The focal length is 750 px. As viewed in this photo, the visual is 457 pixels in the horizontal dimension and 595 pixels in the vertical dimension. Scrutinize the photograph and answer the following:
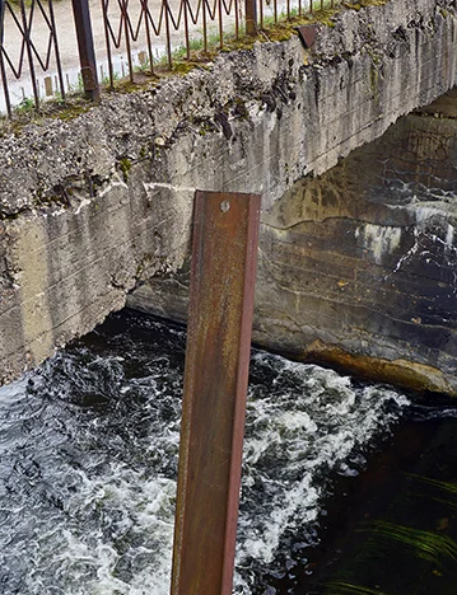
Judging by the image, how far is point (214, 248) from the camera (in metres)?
2.75

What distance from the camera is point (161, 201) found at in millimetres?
3748

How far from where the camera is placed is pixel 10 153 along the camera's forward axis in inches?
116

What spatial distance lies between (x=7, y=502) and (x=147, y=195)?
4.31m

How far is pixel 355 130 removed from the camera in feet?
17.7

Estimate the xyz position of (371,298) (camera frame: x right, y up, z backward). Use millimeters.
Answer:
(1571, -5, -8185)

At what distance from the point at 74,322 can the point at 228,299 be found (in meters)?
1.00

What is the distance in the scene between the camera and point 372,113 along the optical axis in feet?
18.0

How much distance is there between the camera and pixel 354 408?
818 cm

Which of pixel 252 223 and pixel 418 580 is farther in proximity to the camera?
pixel 418 580

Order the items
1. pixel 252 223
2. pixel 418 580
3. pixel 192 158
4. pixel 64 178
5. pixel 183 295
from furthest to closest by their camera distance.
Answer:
pixel 183 295 > pixel 418 580 > pixel 192 158 > pixel 64 178 > pixel 252 223

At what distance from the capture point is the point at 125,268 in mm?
3662

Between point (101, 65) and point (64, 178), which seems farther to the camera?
point (101, 65)

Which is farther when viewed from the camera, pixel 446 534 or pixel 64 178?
pixel 446 534

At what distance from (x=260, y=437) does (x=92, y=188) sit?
4944 mm

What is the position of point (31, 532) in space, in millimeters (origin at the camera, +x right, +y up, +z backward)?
(-1691, -2012, -6586)

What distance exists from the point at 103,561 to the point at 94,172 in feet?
13.3

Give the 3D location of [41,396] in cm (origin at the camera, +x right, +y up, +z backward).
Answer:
(-208, -109, -847)

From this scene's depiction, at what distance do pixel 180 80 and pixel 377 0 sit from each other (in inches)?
88.4

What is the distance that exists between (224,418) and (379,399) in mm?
5788

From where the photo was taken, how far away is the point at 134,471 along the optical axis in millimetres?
7309

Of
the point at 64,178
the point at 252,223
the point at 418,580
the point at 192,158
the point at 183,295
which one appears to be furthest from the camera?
the point at 183,295

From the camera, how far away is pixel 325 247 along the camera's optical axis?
829cm
